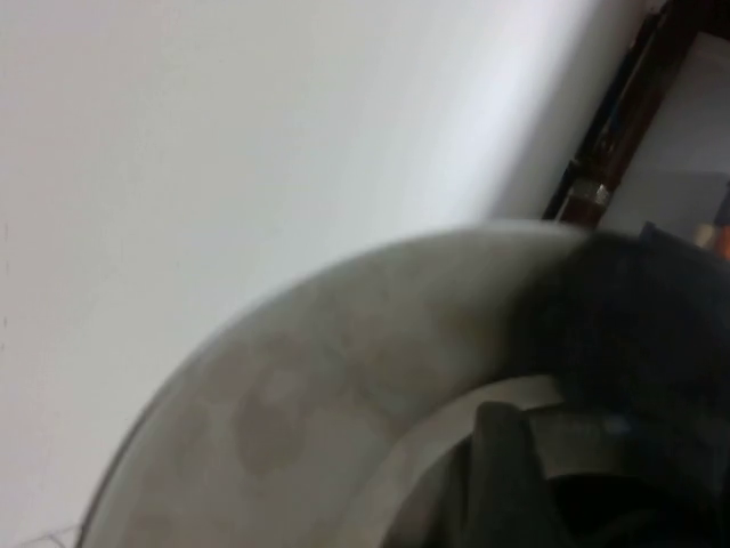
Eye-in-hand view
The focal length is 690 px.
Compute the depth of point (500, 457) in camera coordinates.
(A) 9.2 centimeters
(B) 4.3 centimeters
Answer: A
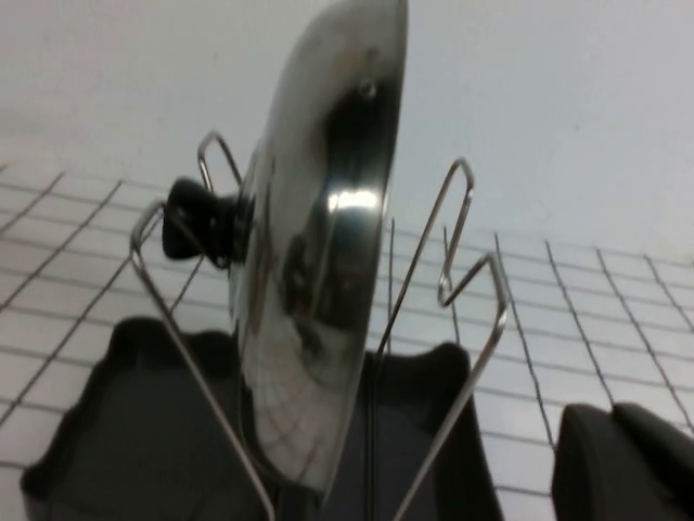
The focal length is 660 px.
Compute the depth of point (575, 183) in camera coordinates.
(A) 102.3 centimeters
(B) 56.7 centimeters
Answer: B
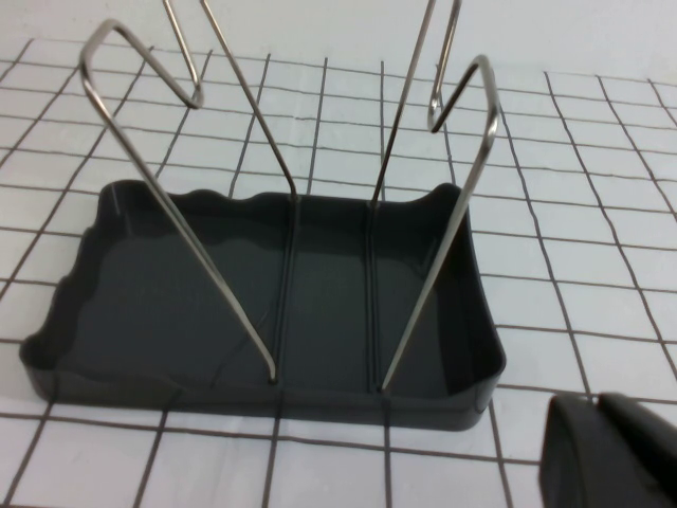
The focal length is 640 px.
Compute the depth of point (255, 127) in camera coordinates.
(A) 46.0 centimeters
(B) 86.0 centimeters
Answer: A
